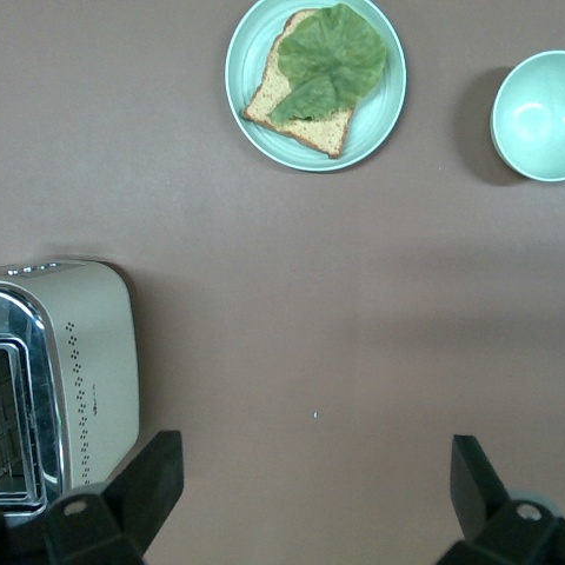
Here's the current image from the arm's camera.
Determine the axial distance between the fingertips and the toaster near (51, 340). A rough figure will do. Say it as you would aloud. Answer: two hundred twenty-five millimetres
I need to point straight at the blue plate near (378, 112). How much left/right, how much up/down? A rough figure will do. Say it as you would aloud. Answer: forty-seven millimetres right, two hundred thirty-one millimetres up
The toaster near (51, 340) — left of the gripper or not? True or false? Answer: true
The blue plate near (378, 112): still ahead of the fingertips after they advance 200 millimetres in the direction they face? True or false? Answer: true
